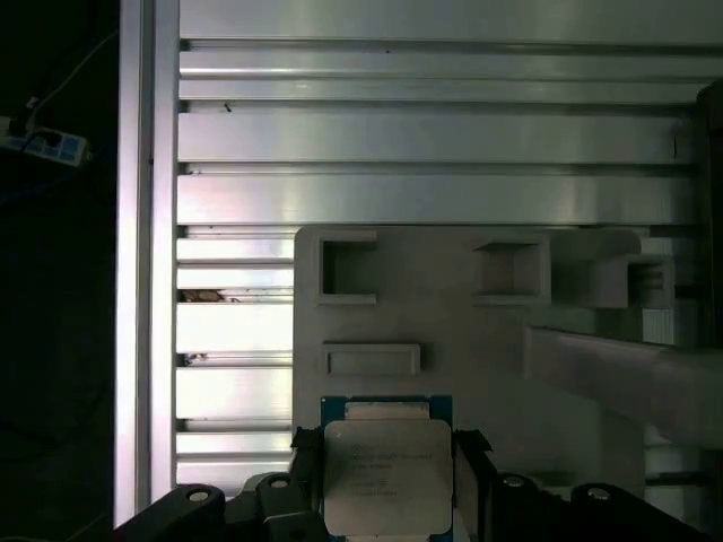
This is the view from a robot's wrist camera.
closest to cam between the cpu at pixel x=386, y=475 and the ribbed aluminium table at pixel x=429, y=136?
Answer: cpu
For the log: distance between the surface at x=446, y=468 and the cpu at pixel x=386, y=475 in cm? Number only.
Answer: 1.9
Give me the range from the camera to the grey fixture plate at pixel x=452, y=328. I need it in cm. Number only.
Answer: 27.3
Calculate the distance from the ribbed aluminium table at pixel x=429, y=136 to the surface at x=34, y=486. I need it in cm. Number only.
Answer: 127.6
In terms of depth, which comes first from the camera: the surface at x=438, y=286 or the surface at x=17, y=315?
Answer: surface at x=438, y=286
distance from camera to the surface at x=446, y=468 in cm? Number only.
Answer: 14.2
